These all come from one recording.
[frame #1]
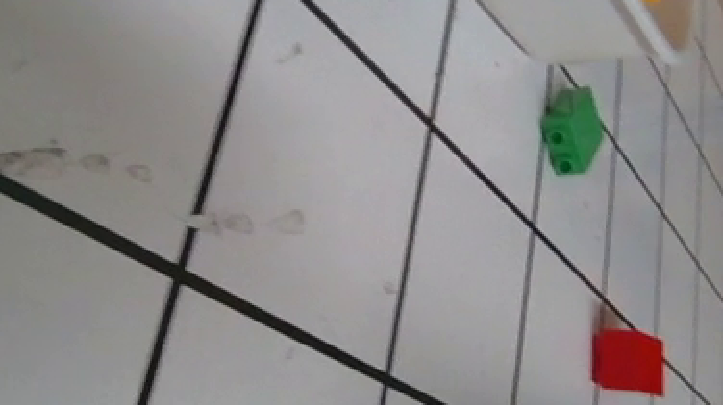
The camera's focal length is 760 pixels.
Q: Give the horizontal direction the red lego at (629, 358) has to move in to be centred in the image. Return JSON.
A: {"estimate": "left"}
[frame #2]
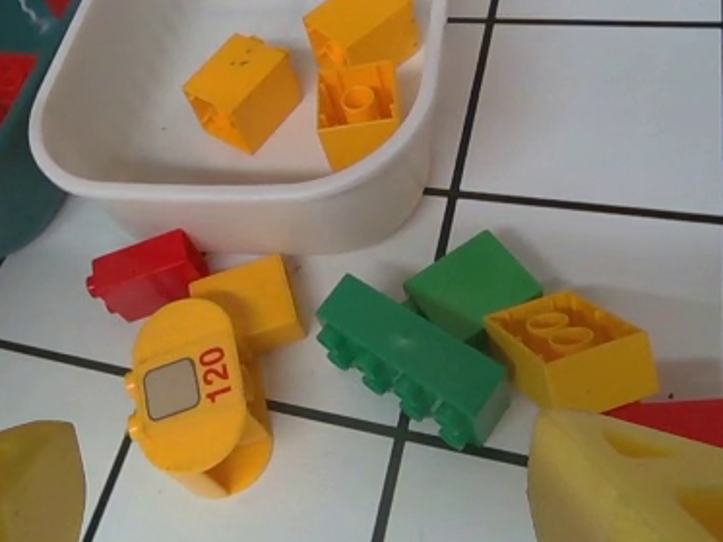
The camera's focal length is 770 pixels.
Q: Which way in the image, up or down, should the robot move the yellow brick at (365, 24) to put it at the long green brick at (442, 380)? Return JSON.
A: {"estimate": "down"}
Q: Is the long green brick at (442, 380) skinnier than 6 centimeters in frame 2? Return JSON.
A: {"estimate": true}
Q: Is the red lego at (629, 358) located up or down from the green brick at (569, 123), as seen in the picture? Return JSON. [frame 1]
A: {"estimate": "down"}
